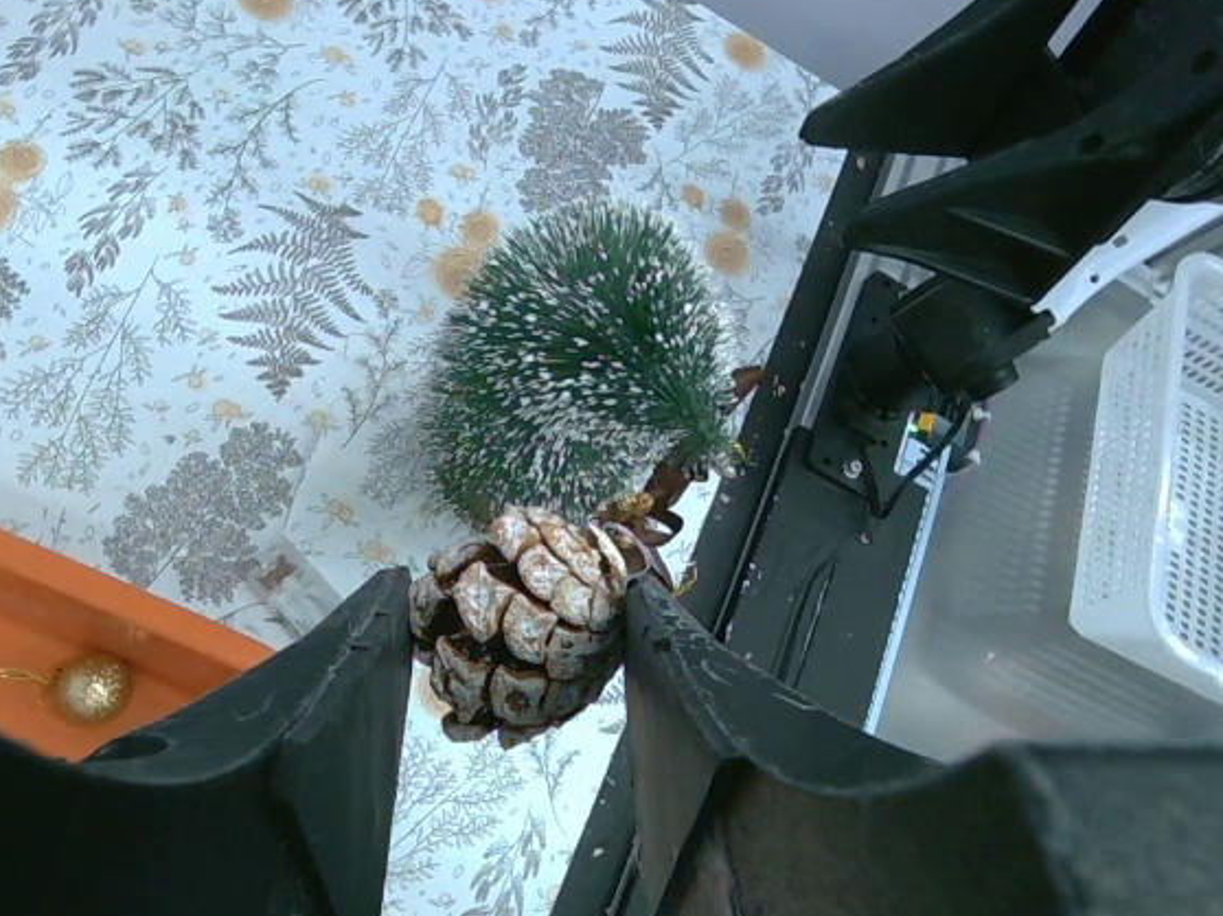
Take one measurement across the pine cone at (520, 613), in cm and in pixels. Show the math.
True size ≈ 3.5 cm
Opposite edges: (494, 728), (543, 512)
Apparent size = √((543 − 494)² + (728 − 512)²) = 221 px
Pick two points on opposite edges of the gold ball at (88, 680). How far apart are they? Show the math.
True size ≈ 3.5 cm
Opposite edges: (78, 660), (107, 719)
Apparent size = √((107 − 78)² + (719 − 660)²) = 66 px
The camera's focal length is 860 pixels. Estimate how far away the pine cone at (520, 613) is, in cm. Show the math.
Distance = focal length × true size / apparent size = 860 × 3.5 / 221 = 13.6 cm
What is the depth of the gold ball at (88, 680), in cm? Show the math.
Distance = focal length × true size / apparent size = 860 × 3.5 / 66 = 45.6 cm
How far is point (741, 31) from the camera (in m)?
0.769
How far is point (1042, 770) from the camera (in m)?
0.034
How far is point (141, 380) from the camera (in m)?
0.535
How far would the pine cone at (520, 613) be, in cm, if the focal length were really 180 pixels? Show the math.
Distance = focal length × true size / apparent size = 180 × 3.5 / 221 = 2.9 cm
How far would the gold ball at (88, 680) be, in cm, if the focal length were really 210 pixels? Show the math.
Distance = focal length × true size / apparent size = 210 × 3.5 / 66 = 11.1 cm
